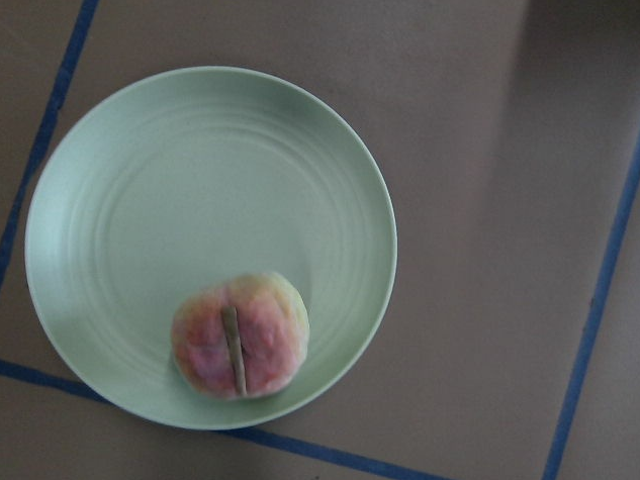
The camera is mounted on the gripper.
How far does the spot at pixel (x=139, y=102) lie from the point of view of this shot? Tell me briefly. Roughly 0.29 m.
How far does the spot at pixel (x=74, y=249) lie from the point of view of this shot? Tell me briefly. Roughly 0.30 m.
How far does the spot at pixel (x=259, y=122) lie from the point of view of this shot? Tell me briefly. Roughly 0.31 m.
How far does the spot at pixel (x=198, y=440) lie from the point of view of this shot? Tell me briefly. Roughly 0.32 m.
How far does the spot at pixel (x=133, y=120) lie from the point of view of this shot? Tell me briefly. Roughly 0.30 m.
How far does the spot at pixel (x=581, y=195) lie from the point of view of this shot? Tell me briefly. Roughly 0.34 m.
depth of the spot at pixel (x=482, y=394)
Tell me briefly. About 0.33 m.
